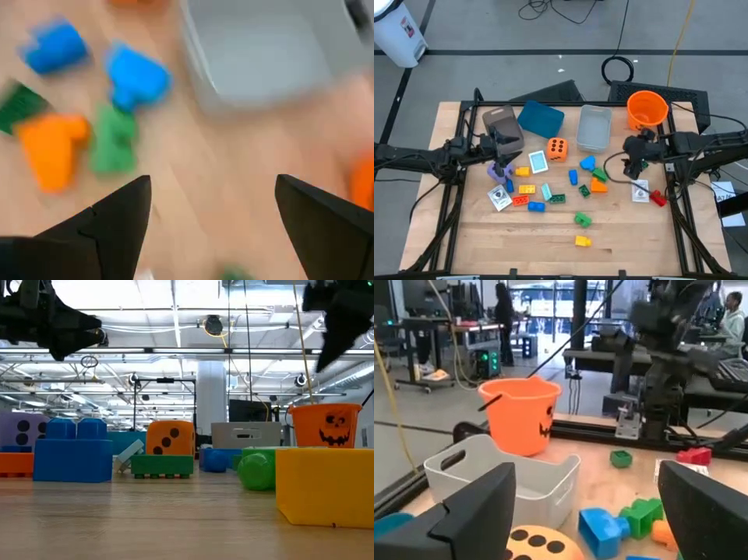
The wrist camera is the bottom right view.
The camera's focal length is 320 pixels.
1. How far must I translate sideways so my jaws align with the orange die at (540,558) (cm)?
Just about 2.4 cm left.
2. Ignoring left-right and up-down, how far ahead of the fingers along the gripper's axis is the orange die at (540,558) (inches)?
Approx. 4.6 in.
